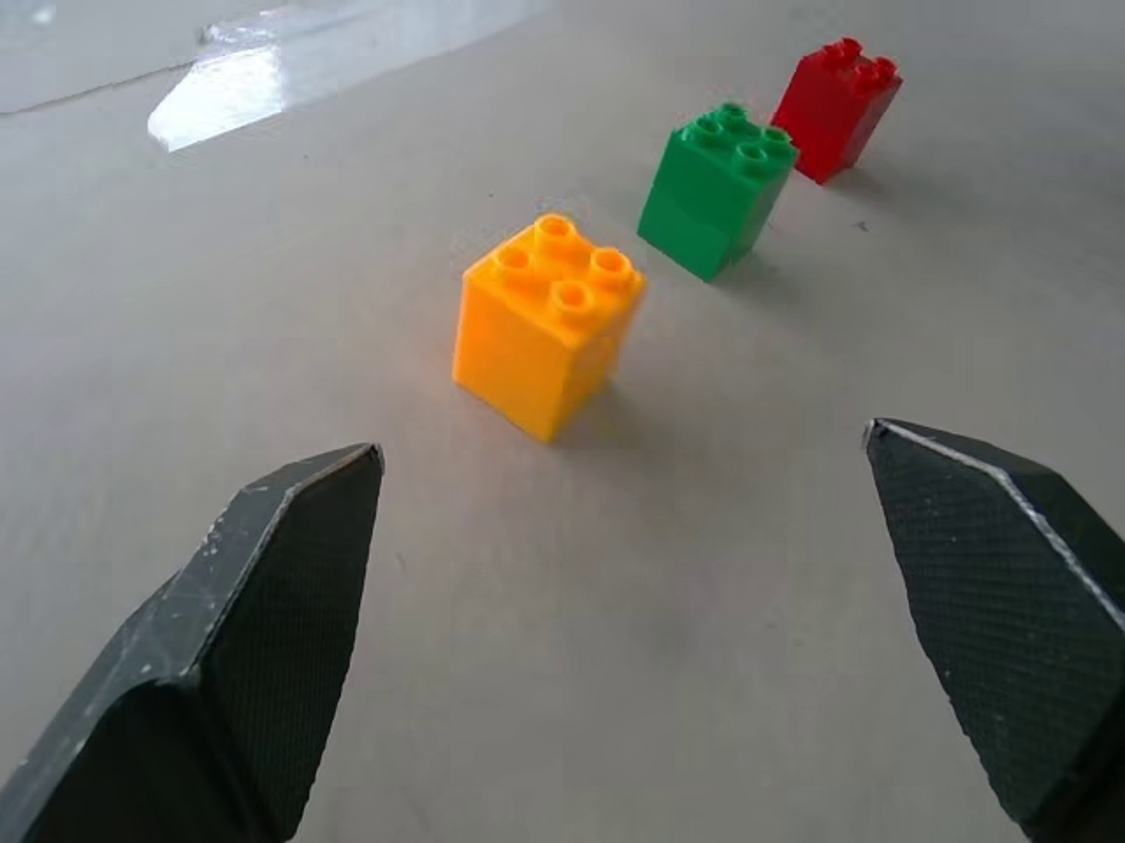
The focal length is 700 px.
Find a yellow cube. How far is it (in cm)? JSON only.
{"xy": [544, 324], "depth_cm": 14.8}
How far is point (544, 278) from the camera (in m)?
0.154
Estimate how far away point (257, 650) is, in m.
0.065
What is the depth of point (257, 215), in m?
0.197
